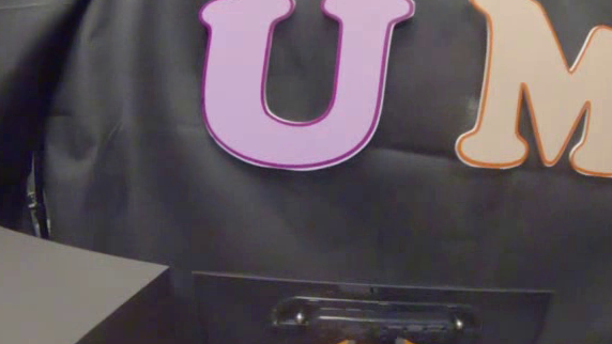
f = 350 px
Estimate depth: the dark flat panel at (251,321).
=> 30.2 cm.
Estimate how far from the lens point (426,62) is.
=> 41.2 cm.
What distance is point (135,34) from the camera at?
=> 49.7 cm.
